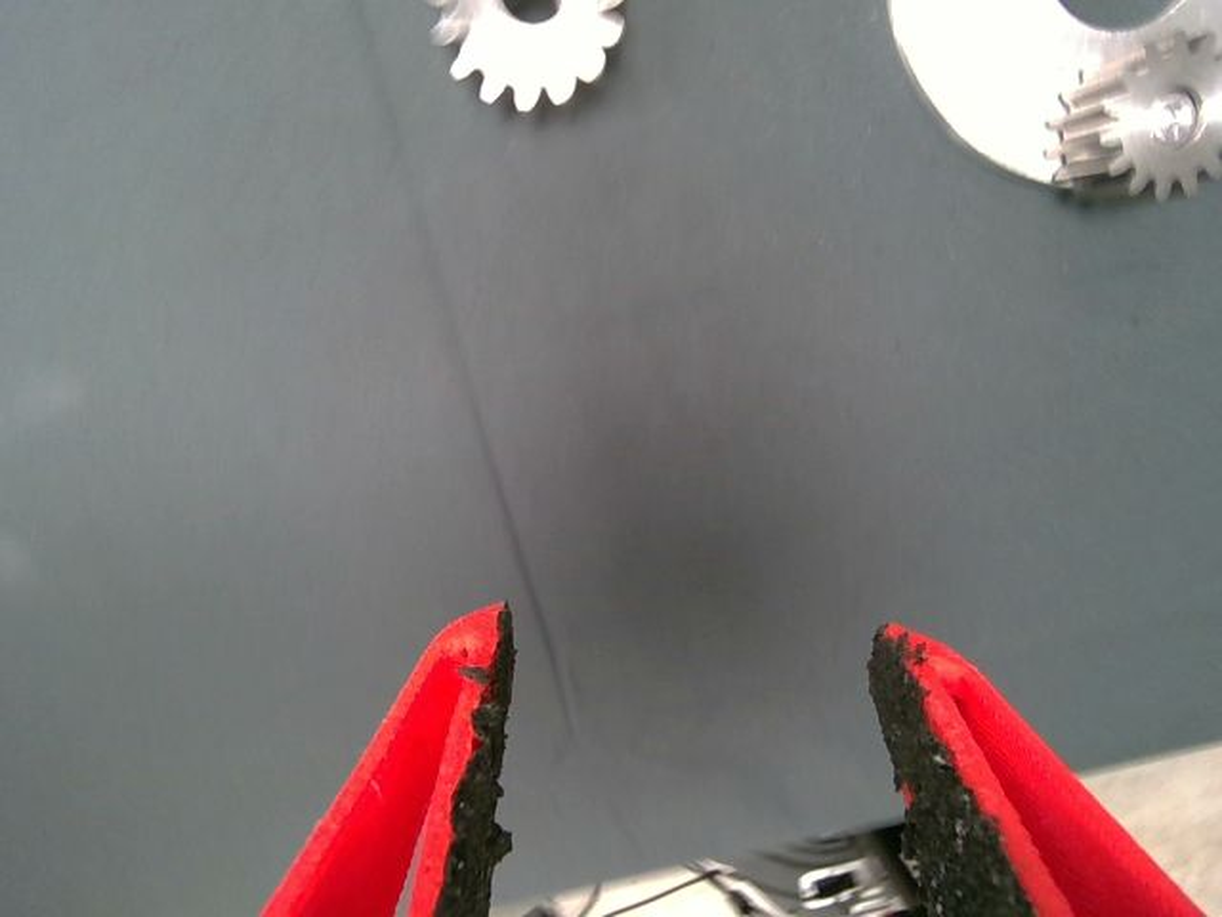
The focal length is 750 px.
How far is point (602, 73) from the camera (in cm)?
23.0
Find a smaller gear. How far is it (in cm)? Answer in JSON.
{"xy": [1142, 123], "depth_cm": 23.1}
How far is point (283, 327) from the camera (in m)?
0.24
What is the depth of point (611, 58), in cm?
22.9
